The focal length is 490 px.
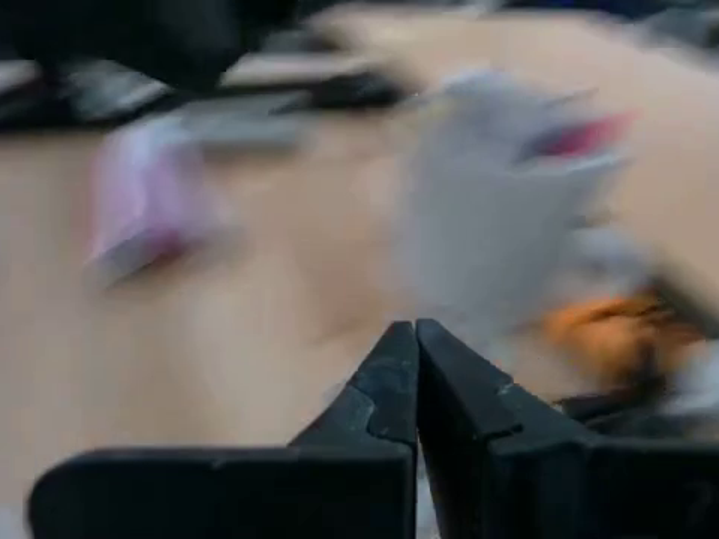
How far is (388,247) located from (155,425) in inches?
8.99

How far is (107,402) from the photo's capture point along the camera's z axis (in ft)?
0.869

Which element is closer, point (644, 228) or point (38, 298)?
point (38, 298)

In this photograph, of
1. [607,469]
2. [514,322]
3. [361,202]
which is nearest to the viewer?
[607,469]

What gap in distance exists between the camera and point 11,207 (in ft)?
1.316

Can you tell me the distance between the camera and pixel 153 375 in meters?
0.282

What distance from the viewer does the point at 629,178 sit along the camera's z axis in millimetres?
585

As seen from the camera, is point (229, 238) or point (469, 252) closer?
point (469, 252)

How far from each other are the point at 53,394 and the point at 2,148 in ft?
1.094

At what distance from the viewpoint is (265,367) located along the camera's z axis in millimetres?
296

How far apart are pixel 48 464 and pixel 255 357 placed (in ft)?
0.379

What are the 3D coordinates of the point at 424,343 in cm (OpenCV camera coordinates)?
(1.2, 1.4, 9.1)

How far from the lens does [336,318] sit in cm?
33.7

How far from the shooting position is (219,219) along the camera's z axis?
16.55 inches

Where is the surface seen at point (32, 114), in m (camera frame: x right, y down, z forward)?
(-0.324, -0.153, 0.480)

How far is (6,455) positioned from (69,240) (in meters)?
0.187

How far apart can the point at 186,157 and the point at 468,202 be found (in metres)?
0.324

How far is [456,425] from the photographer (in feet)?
0.237

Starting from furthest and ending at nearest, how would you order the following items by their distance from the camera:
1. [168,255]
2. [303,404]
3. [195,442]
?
[168,255]
[303,404]
[195,442]

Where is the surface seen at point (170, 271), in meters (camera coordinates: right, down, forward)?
(-0.139, 0.002, 0.357)

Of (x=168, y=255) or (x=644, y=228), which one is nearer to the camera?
(x=168, y=255)

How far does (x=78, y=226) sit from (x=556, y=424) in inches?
16.43

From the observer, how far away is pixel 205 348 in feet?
0.994
